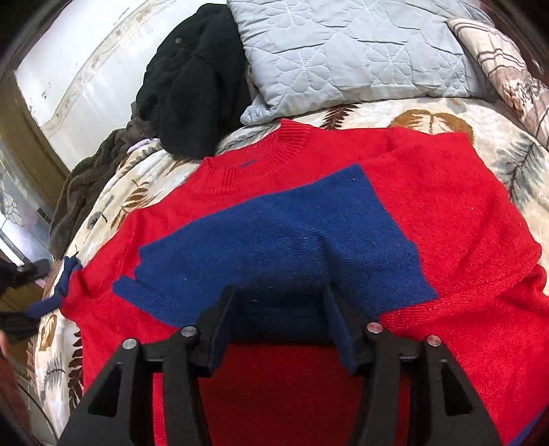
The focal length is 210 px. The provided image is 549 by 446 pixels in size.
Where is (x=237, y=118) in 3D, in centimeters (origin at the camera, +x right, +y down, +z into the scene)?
(-7.3, -20.7, 33.0)

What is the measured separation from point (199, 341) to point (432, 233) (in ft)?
0.46

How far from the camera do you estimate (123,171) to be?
426 millimetres

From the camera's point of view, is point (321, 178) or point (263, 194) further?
point (263, 194)

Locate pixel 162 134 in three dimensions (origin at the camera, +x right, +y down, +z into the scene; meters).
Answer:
(-0.235, -0.202, 0.344)

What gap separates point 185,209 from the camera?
0.680 ft

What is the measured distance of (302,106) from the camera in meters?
0.27

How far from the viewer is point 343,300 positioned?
0.307ft

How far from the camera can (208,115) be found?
0.906 feet

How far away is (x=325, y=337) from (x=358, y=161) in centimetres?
14.4

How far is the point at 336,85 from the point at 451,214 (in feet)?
0.80

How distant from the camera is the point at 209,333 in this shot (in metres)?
0.07

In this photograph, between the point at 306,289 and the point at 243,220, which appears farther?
the point at 243,220

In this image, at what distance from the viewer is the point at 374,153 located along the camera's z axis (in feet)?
0.55

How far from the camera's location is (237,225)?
15.2 cm

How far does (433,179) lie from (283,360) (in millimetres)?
162

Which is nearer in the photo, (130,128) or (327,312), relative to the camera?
(327,312)
